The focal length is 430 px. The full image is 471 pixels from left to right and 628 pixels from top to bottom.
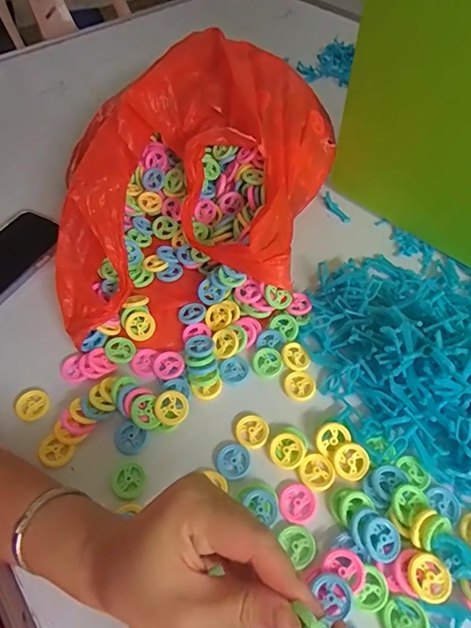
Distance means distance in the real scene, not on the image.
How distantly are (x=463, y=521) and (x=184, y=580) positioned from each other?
24.2 cm

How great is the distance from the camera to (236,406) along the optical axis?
0.401 meters

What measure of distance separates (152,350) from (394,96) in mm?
383

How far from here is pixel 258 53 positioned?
539 mm

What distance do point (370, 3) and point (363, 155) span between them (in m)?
0.163

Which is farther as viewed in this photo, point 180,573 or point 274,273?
point 274,273

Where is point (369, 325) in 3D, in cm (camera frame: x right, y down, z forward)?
(12.9, 1.1, 41.7)

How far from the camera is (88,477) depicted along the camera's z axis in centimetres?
36.6

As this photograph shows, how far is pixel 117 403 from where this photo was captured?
389mm

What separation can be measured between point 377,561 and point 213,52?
56.1cm

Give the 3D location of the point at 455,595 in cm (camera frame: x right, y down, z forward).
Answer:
(15.8, 20.2, 31.8)

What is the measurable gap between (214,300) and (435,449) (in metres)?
0.248

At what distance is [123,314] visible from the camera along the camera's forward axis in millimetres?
442

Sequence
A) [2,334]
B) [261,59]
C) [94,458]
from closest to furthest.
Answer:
[94,458], [2,334], [261,59]

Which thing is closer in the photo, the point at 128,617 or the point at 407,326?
the point at 128,617

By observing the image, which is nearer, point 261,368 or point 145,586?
point 145,586

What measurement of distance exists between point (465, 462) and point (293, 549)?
6.18 inches

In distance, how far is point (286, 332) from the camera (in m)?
0.438

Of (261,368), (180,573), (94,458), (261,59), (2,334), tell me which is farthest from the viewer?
(261,59)

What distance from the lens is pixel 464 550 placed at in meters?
0.318

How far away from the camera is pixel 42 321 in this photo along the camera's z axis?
0.489 meters

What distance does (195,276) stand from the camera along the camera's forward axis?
48.7cm

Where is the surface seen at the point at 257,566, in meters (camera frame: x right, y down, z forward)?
(0.010, 0.122, 0.213)
